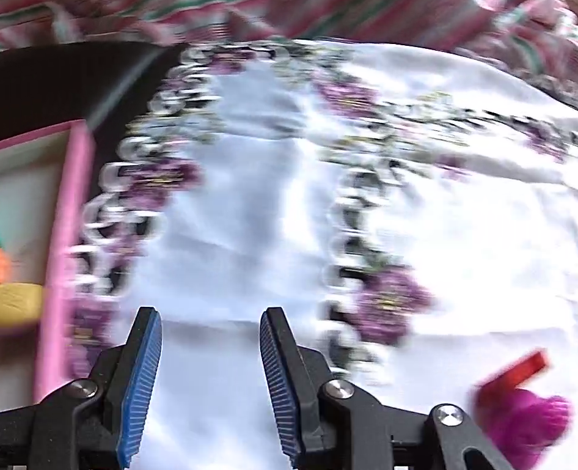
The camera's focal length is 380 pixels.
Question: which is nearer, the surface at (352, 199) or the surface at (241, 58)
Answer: The surface at (352, 199).

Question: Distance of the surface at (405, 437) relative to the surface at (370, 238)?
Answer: 7.7 inches.

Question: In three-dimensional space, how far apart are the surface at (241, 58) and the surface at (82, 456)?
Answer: 15.9 inches.

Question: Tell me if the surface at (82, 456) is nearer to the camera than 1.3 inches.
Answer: No.

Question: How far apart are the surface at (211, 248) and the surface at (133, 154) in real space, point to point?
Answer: 4.6 inches.

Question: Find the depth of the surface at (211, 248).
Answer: 9.6 inches.

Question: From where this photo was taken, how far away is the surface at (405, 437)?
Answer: 2.9 inches.

